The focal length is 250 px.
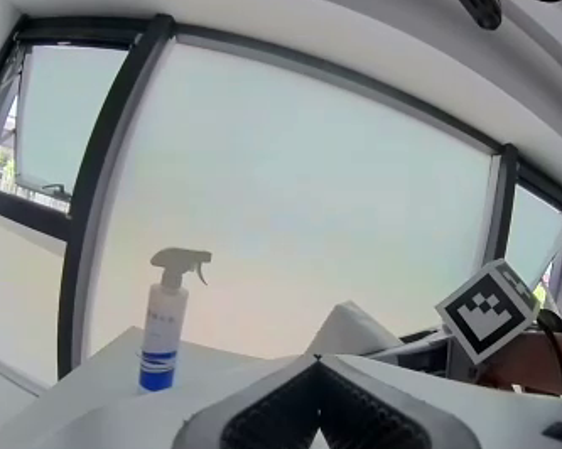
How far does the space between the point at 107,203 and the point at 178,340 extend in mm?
746

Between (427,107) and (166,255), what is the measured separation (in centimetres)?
109.3

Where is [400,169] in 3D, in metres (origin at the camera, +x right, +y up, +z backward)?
(0.481, 0.228, -0.947)

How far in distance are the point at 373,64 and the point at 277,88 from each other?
0.378 meters

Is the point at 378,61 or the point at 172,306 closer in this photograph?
the point at 172,306

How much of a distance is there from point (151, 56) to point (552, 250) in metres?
2.383

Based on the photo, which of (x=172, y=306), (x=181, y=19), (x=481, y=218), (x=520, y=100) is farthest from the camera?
(x=481, y=218)

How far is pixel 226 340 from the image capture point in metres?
0.901

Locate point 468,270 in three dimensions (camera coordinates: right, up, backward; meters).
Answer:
(0.843, -0.211, -0.953)

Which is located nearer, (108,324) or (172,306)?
(172,306)

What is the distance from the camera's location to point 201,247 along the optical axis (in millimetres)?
906

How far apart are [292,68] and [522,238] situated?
1492 mm

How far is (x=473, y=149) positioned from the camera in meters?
0.969

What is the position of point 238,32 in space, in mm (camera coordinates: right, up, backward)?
(-183, 744, -869)

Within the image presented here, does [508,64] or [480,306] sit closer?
[480,306]

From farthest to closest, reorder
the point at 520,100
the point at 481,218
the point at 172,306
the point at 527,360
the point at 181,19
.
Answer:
1. the point at 481,218
2. the point at 181,19
3. the point at 520,100
4. the point at 172,306
5. the point at 527,360

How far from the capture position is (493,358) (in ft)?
0.561

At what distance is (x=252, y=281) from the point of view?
911 millimetres

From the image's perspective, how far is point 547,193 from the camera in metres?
0.960

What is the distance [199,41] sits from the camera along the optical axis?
2.944 feet

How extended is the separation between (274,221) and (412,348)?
28.90 inches

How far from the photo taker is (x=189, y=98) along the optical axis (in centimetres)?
91.8

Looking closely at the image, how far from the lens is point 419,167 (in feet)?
3.122
